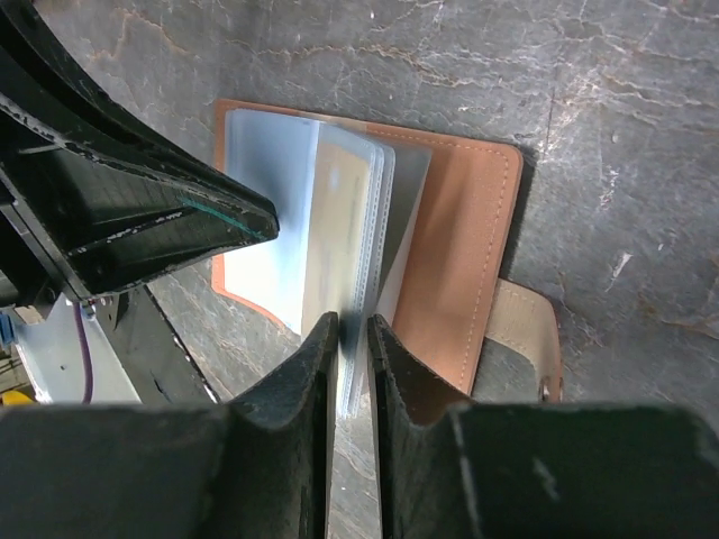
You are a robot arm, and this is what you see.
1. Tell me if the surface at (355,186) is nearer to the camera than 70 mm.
nope
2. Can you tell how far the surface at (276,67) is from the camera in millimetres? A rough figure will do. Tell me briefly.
Approximately 193 mm.
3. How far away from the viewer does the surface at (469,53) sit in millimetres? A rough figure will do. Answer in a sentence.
I'd estimate 134 mm.
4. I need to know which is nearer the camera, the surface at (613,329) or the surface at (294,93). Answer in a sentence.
The surface at (613,329) is nearer the lens.
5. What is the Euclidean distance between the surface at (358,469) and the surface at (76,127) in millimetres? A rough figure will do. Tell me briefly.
Just about 187 mm.
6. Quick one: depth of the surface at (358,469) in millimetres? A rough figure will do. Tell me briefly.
214 mm or so.
